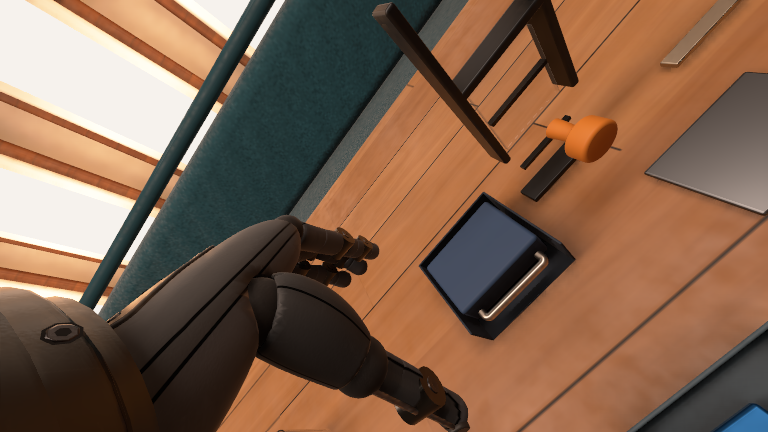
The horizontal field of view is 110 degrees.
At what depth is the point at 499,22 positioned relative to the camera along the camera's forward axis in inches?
10.36

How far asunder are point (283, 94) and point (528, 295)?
1.454 metres

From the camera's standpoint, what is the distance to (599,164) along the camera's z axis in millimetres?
366

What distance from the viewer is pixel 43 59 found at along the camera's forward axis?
4.552 ft

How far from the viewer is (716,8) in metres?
0.337

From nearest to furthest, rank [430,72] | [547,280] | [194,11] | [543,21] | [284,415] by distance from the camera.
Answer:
[430,72] → [543,21] → [547,280] → [284,415] → [194,11]

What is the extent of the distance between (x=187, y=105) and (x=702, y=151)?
7.244 feet

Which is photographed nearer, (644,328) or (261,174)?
(644,328)

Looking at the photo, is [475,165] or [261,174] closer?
[475,165]

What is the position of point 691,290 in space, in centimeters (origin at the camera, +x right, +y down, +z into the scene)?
(29.8, 7.2, 26.5)

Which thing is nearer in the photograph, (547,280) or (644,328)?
(644,328)

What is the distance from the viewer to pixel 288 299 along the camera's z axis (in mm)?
74

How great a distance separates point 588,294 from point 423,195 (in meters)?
0.329

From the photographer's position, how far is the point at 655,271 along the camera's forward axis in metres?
0.287

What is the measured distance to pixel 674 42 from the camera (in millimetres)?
362

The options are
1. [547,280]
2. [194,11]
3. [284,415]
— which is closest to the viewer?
[547,280]

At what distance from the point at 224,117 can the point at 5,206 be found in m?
1.520

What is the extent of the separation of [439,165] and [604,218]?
30.7 centimetres

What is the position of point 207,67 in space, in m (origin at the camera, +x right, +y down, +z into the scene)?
(-1.161, -0.977, 1.800)

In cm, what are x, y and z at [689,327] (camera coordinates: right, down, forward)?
(28.7, 10.5, 25.7)

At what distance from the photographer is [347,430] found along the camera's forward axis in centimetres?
47.3

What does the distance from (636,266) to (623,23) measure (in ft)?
1.260

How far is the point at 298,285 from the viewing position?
78 millimetres
